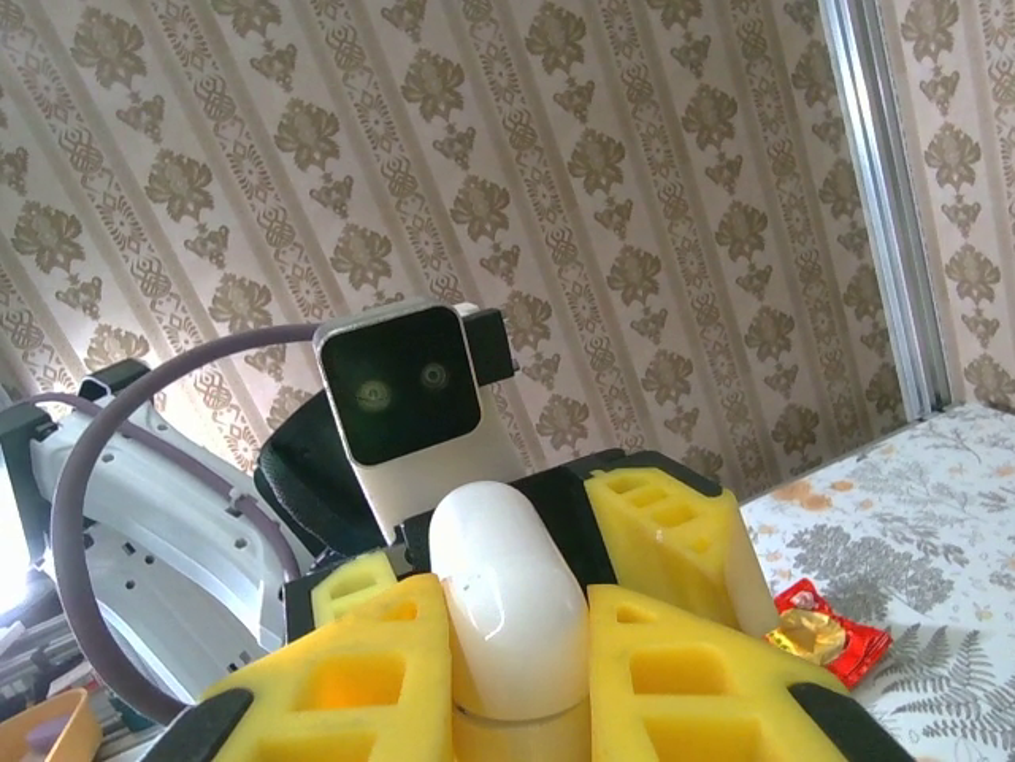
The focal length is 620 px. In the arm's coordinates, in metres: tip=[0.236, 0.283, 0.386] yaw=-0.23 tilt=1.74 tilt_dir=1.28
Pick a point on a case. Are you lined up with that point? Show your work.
Case: pixel (500, 589)
Going straight down, the gripper lands at: (519, 616)
Offset right in the image ≈ 0.001 m
Offset up in the image ≈ -0.010 m (measured parallel to the ground, though from here the point appears above the landing spot)
Image right, in the arm's axes = (cos(yaw), sin(yaw)) = (cos(-0.23), sin(-0.23)) = (0.974, -0.228)
Image up, in the arm's axes = (-sin(yaw), cos(yaw)) = (0.228, 0.974)
Move = offset right × image right + offset up × image up = 0.001 × (0.974, -0.228) + (-0.010) × (0.228, 0.974) = (-0.001, -0.010) m
New position = tip + move = (0.236, 0.283) + (-0.001, -0.010) = (0.235, 0.273) m
Length of the move = √((-0.001)² + (-0.010)²) = 0.010 m
Lined up (within 0.02 m)? 0.010 < 0.02, so yes
